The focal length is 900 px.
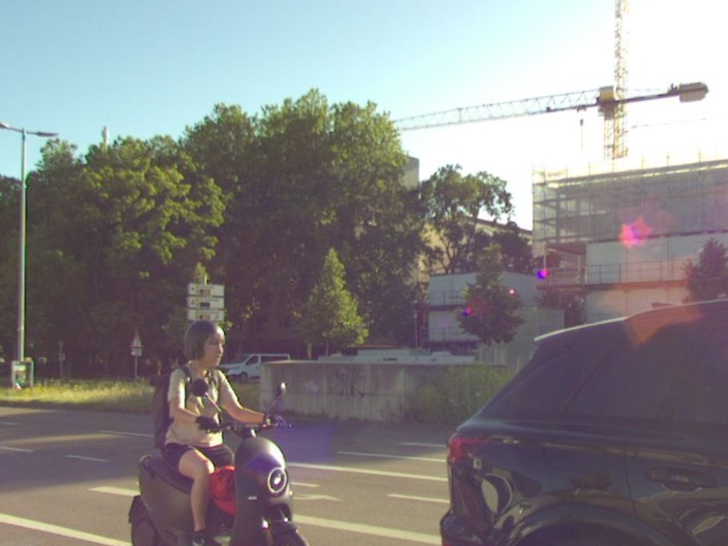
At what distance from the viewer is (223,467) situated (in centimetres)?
580

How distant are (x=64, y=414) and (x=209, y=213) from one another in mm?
53715

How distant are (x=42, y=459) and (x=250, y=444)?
27.0 ft

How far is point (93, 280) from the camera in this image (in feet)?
240

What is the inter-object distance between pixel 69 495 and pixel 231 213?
6245 cm

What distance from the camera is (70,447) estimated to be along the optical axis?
1436cm

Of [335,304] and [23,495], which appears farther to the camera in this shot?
[335,304]

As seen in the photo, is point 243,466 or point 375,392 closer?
point 243,466

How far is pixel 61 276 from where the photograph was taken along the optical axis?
61195mm

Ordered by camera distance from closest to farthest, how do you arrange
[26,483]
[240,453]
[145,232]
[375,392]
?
[240,453]
[26,483]
[375,392]
[145,232]

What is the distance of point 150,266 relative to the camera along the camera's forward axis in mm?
63431

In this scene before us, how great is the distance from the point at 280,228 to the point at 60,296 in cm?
1991

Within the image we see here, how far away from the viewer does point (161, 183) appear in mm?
63980

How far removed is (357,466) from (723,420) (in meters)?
8.49

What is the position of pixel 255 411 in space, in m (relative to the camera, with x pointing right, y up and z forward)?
(-0.72, -0.89, 5.88)

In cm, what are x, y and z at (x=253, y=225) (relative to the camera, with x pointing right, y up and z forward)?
(-882, 360, 7232)

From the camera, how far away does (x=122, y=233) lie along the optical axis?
6313 cm

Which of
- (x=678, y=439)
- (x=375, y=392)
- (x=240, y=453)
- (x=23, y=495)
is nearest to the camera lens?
(x=678, y=439)

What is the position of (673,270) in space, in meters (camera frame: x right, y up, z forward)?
(17.50, 0.10, 50.89)

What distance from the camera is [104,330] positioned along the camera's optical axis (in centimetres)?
7427

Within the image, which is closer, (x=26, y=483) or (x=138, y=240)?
(x=26, y=483)

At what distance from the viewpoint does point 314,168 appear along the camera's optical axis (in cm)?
8064

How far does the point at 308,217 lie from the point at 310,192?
2716 mm
